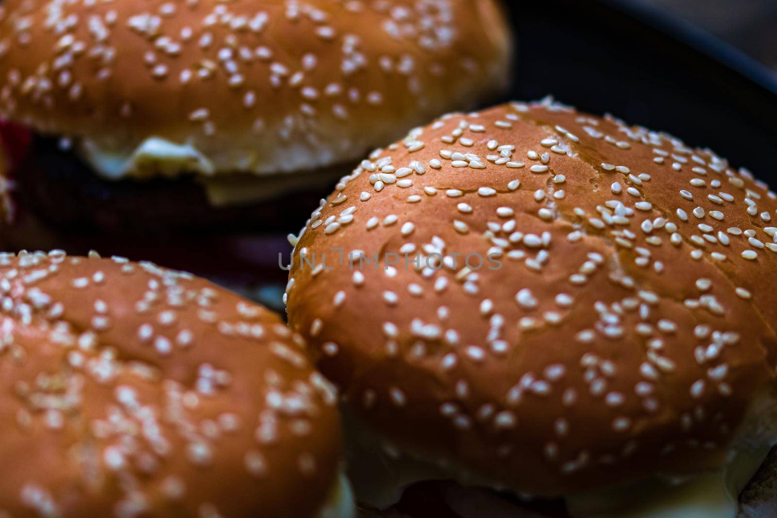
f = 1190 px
distance between the melted cheese at pixel column 204, row 169 and the burger patty at pixel column 137, row 199: 21 mm
the melted cheese at pixel column 204, row 169 depth: 265 mm
